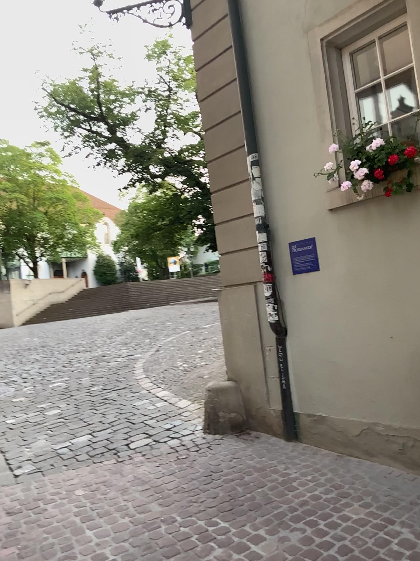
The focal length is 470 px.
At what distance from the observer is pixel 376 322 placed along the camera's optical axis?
3.43 m

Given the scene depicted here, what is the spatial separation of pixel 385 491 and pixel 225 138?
10.6ft

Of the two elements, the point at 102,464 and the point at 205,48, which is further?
the point at 205,48

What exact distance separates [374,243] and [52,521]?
2899 mm

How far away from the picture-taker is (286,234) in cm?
405

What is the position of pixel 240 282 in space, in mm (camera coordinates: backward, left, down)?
(-4461, -285, 36)

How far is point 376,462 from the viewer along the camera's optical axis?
3.45m

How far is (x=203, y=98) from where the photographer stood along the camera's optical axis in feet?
15.6

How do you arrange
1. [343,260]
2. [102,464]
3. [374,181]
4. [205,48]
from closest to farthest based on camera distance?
[374,181], [343,260], [102,464], [205,48]

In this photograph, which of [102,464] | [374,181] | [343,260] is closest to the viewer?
[374,181]

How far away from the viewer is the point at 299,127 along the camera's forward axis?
3.87m

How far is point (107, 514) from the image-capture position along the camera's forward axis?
120 inches

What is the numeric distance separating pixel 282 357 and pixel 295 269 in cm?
79

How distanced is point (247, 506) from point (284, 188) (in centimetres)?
250

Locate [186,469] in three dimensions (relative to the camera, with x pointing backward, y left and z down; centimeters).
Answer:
(-366, 20, 149)

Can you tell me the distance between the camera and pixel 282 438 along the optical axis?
13.5 ft

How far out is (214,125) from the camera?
465 cm

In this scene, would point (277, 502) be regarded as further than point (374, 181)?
No

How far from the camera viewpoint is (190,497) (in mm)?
3186

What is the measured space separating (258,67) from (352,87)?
86 cm

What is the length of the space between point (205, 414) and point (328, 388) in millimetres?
1288

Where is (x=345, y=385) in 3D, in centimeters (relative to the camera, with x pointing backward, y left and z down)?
(-367, -106, 84)
